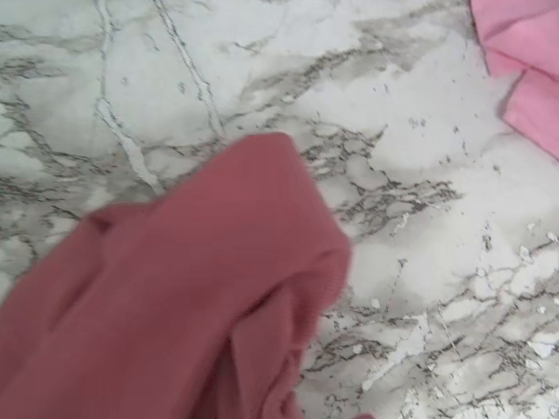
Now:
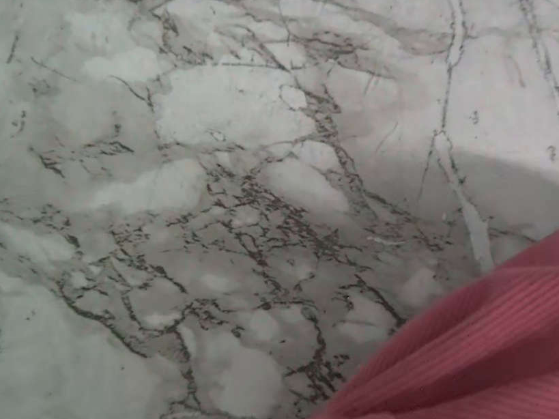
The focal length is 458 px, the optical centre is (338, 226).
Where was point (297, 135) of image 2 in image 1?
[1, 132]
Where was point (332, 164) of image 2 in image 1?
[28, 142]
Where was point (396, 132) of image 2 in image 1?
[70, 108]
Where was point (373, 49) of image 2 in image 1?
[47, 60]
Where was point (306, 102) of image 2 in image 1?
[5, 109]
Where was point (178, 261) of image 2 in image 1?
out of view
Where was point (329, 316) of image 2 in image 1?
[37, 236]
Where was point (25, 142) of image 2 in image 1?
out of view
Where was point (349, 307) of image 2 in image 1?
[50, 227]
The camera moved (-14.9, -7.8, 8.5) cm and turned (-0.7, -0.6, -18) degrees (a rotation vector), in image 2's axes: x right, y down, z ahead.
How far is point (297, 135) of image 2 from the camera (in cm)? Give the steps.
Match in image 1: (1, 132)
Lens distortion: small
Without the rotation = (1, 132) rotated by (0.7, 0.6, 18) degrees = (53, 28)
Shift in x = 53 - 297 = -244 px
Pixels from centre = 53 - 338 = -285 px
Depth = (focal length × move right - pixels from centre × move ahead) / shift = (458 × (-14.9) - (-285) × 8.5) / (-244) = (-6824.2 - (-2422.5)) / (-244) = -4401.7 / (-244) = 18.0 cm
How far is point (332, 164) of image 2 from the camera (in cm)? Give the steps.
Match in image 1: (28, 142)
Lens distortion: small
Without the rotation = (28, 142) rotated by (0.7, 0.6, 18) degrees = (76, 46)
Shift in x = 76 - 332 = -256 px
Pixels from centre = 76 - 338 = -262 px
Depth = (focal length × move right - pixels from centre × move ahead) / shift = (458 × (-14.9) - (-262) × 8.5) / (-256) = (-6824.2 - (-2227)) / (-256) = -4597.2 / (-256) = 18.0 cm
